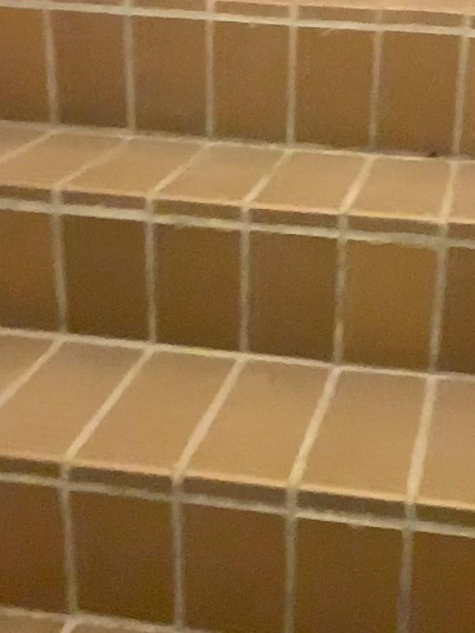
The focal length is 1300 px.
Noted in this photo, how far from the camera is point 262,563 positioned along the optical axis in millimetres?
1203

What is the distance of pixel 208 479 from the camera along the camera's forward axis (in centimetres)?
119

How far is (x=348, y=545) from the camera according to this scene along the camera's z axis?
1176 mm

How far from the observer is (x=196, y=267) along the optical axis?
55.6 inches

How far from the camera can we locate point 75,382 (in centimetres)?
138

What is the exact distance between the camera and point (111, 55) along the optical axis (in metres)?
1.64

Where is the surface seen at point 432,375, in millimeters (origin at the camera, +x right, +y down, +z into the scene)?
(212, 65, 1401)

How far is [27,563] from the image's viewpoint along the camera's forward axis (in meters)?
1.26

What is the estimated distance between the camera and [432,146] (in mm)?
1602

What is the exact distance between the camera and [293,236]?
1371 millimetres
